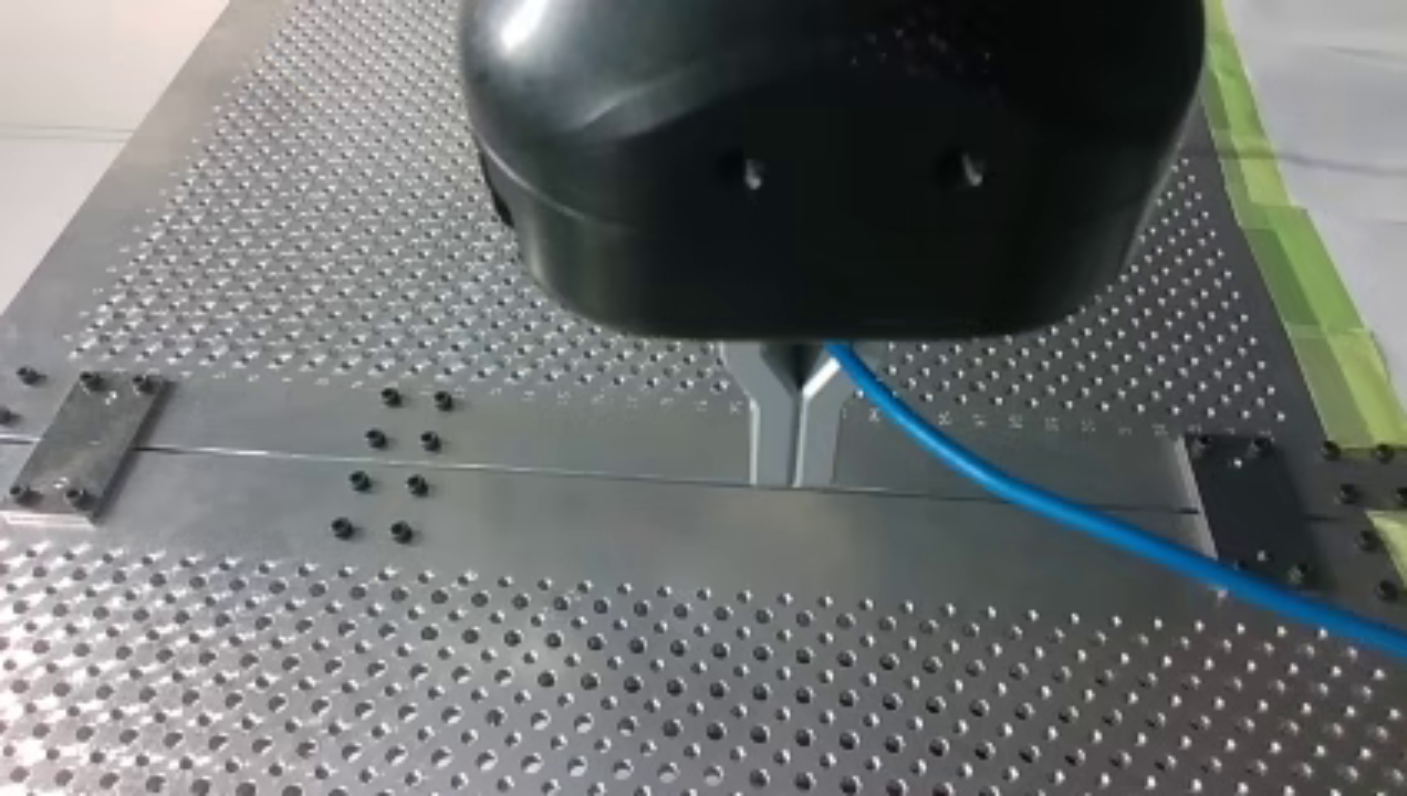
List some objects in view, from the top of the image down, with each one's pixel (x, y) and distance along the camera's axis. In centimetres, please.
- green tape: [1345, 373]; 60.2 cm
- gray metal plate: [233, 625]; 48.7 cm

